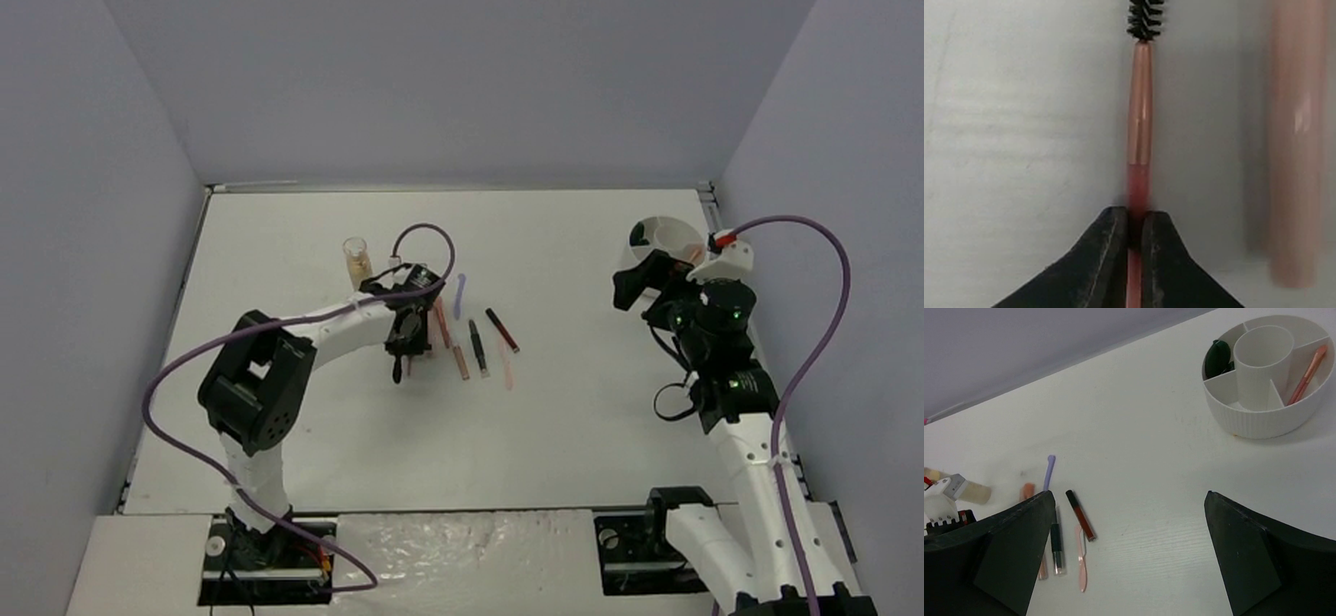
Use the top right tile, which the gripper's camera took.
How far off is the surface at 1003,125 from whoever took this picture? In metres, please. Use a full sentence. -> The surface at 1003,125 appears at a camera distance of 0.140 metres.
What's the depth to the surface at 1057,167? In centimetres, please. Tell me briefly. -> The surface at 1057,167 sits 14.4 centimetres from the camera.
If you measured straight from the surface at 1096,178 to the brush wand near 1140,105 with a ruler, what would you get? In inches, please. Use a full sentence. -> Taking depth into account, the surface at 1096,178 and the brush wand near 1140,105 are 0.9 inches apart.
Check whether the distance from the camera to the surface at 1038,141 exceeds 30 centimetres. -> Nope.
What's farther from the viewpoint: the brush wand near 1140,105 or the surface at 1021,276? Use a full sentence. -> Ranking the brush wand near 1140,105 and the surface at 1021,276 by depth, the farther comes out as the surface at 1021,276.
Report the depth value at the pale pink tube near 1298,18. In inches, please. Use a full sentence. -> The distance between the lens and the pale pink tube near 1298,18 is 4.8 inches.
